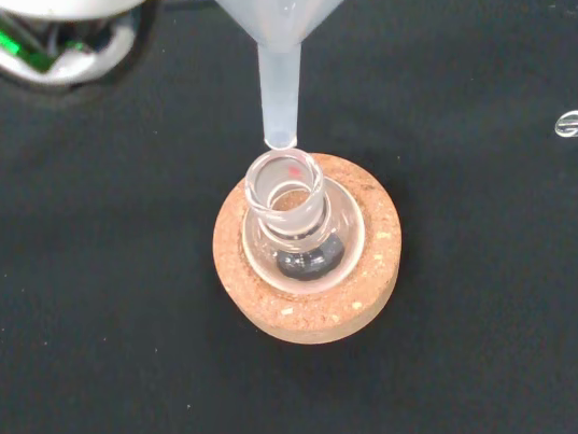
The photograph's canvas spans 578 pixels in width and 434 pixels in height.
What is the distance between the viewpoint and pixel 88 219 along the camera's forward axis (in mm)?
319

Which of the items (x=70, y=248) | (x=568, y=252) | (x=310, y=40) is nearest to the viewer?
(x=568, y=252)

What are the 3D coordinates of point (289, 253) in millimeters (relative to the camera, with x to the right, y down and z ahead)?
(0, 14, 257)

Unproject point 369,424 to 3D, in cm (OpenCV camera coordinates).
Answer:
(3.3, 8.4, 26.9)

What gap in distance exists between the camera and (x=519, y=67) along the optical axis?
0.321 m

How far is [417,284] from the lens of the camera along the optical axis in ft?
0.943

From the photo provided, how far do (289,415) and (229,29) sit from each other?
0.657ft

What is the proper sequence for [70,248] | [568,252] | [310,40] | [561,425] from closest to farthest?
[561,425]
[568,252]
[70,248]
[310,40]

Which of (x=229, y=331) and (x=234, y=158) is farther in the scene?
(x=234, y=158)

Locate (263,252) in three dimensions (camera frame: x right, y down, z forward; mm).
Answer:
(-11, 15, 269)

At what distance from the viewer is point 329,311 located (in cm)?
26.3

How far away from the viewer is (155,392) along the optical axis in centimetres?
28.4

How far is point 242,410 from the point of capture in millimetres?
277

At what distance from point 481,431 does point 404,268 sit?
0.236ft

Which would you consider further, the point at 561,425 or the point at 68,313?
the point at 68,313

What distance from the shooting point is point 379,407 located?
27.1cm

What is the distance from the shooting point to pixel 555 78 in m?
0.316

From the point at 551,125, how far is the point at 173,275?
0.187 metres

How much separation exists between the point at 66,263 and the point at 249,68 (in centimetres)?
13.4

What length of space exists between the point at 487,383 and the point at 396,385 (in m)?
0.036

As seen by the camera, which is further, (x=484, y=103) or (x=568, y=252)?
(x=484, y=103)

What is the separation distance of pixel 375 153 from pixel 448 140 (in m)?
0.034

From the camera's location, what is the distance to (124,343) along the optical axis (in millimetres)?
294
